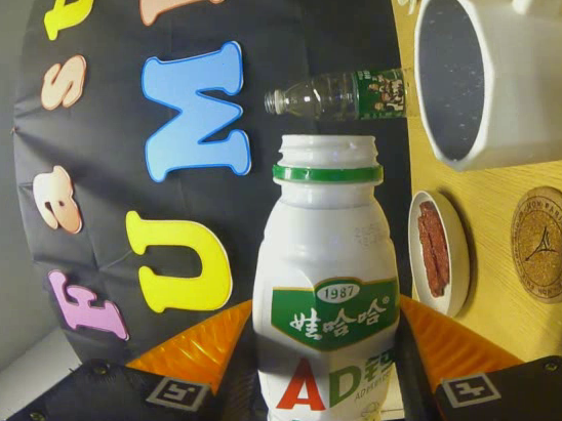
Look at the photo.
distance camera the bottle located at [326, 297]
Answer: Roughly 10.1 centimetres
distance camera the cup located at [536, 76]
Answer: Roughly 6.9 centimetres
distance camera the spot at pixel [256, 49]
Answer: Roughly 66.4 centimetres
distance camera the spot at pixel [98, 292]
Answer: Roughly 92.2 centimetres
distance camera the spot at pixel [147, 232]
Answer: Roughly 82.4 centimetres
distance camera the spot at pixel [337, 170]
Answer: Roughly 10.1 centimetres
